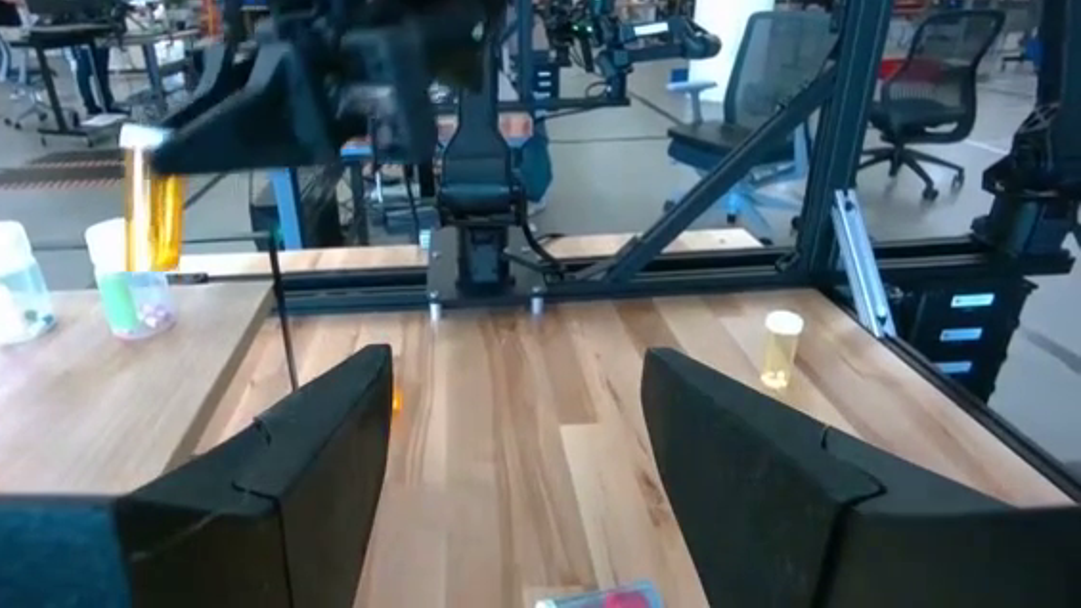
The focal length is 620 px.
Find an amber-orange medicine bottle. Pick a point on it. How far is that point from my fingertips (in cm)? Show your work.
Where the fingertips would meet: pixel (530, 377), depth ≈ 11.0 cm
Amber-orange medicine bottle: pixel (152, 190), depth ≈ 26.7 cm
Ahead = object depth - fingertip depth = 26.7 - 11.0 = 15.7 cm
Right of the fingertips ≈ -14.9 cm
Down from the fingertips ≈ -5.3 cm
Total distance = sqrt(ahead^2 + right^2 + down^2) = sqrt(15.7^2 + (-14.9)^2 + (-5.3)^2) = 22.3 cm
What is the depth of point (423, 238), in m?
0.861
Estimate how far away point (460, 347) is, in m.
0.607
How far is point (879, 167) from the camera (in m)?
3.707
